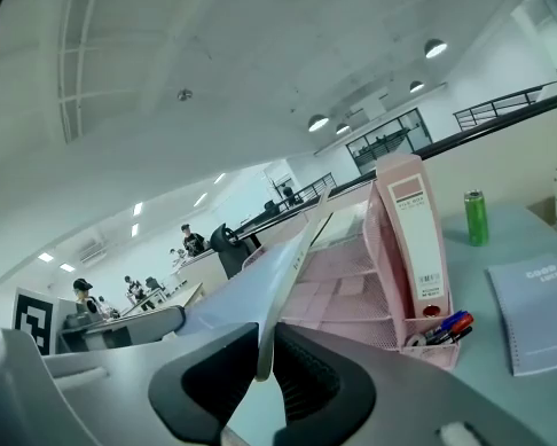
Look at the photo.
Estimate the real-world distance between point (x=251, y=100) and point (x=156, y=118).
211.8 centimeters.
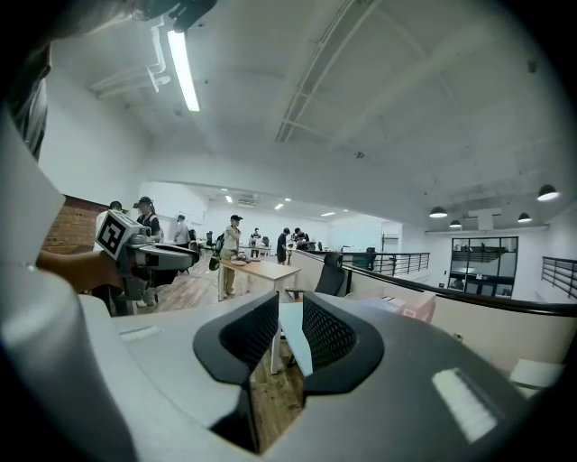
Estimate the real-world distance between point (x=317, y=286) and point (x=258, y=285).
194.2 centimeters.
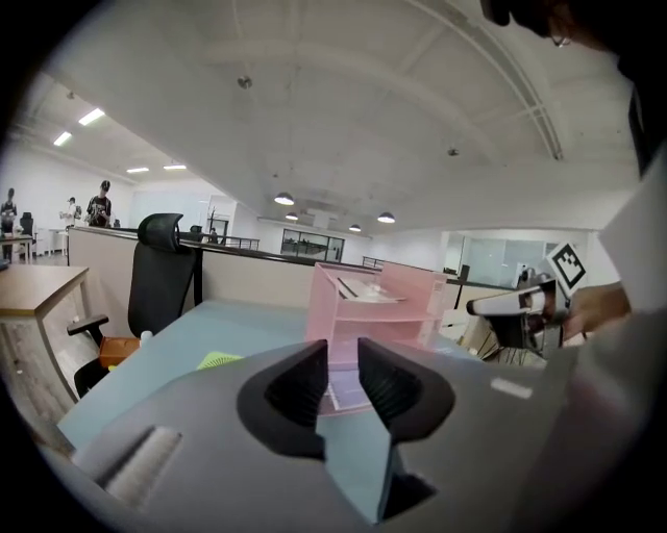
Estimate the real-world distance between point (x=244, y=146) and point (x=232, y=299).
410.3 centimeters.
